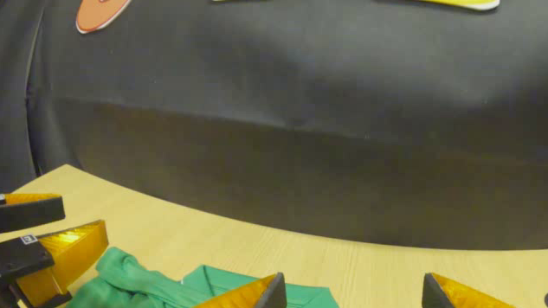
The camera is separated from the spot at pixel (254, 256) by 33.5 centimetres.
In this image, the depth of the spot at pixel (420, 270) is roughly 28.4 centimetres.
The real-world distance between the spot at pixel (420, 270) and the spot at pixel (254, 256) is approximately 21.2 centimetres.
Along the camera's viewing axis, the spot at pixel (243, 265) is 31.8 centimetres out.
Measured in 3D, the distance from the spot at pixel (448, 229) to the spot at pixel (216, 79) is 36.1 centimetres.
The depth of the spot at pixel (478, 166) is 23.7 centimetres.
